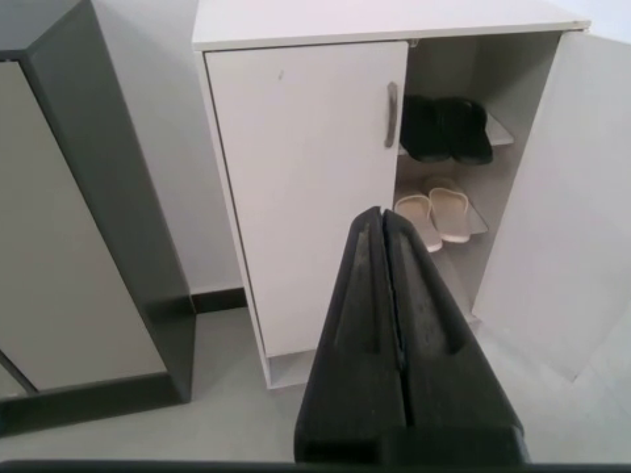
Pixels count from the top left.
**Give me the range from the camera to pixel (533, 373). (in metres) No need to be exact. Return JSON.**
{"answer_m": 0.97}

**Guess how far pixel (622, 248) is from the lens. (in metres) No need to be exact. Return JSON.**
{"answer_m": 0.63}

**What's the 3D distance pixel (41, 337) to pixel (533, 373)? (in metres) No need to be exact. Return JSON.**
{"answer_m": 1.02}

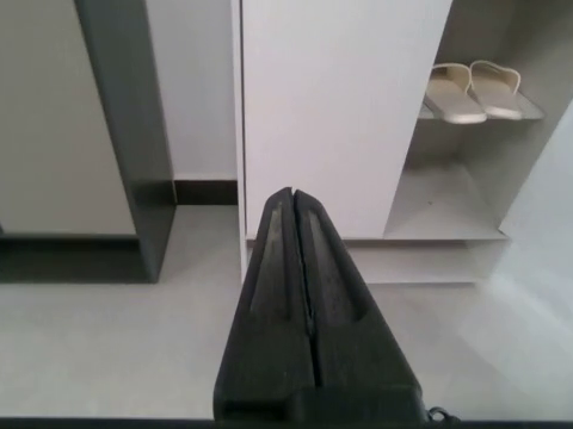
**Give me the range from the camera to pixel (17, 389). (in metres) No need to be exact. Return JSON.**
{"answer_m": 0.60}

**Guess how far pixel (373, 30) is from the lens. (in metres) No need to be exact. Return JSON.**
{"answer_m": 0.47}

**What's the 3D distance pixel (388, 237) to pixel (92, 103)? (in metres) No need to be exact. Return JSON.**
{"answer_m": 0.52}

